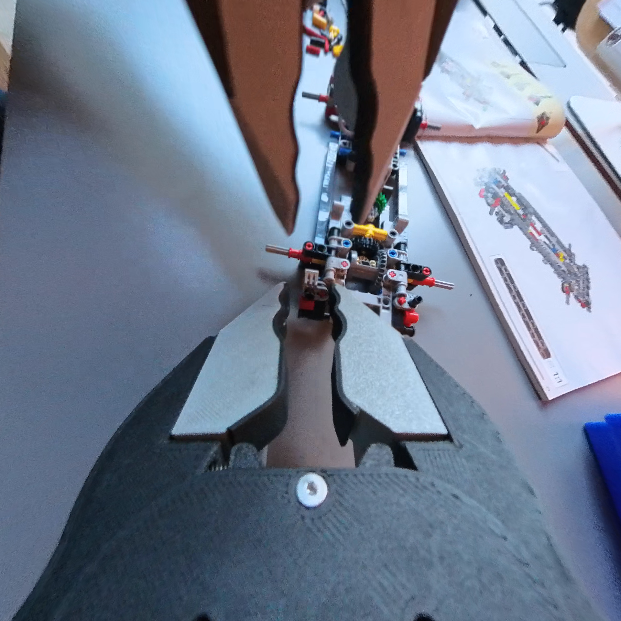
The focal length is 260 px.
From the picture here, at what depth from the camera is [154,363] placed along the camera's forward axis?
0.146m

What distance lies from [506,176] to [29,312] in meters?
0.401

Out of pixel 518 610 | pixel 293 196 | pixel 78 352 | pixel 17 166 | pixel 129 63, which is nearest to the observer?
pixel 518 610

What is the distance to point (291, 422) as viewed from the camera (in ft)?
0.494

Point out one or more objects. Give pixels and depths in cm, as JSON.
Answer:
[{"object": "grey table", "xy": [117, 235], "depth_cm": 16.7}, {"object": "instruction booklet", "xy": [537, 268], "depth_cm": 23.2}, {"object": "toy-brick model", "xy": [363, 262], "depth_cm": 17.5}]

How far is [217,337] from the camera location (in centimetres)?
9.4

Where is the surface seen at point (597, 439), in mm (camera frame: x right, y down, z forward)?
(198, 89, 180)

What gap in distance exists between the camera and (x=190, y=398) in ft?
0.236

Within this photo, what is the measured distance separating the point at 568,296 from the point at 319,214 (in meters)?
0.229

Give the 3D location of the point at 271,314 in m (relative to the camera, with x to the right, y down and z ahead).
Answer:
(-0.016, 0.002, 0.107)

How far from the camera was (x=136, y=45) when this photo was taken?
229 mm

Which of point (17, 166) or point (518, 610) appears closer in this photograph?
point (518, 610)

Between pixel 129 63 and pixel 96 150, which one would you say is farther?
pixel 129 63

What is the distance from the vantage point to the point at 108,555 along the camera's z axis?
0.042 metres

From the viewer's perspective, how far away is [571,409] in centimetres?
19.3

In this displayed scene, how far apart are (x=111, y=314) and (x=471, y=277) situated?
0.856ft

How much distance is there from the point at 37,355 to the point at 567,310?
14.70 inches

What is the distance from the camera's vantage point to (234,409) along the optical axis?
0.226 feet
